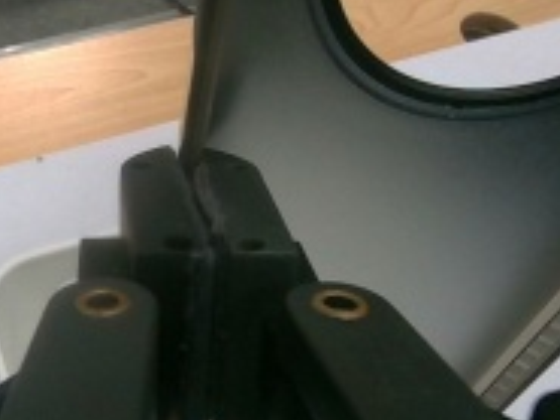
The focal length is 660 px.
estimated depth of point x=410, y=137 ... 0.134 m
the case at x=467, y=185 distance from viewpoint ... 0.144 m
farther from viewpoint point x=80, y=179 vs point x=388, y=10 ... point x=388, y=10
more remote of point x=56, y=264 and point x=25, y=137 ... point x=25, y=137
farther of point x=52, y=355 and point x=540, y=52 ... point x=540, y=52
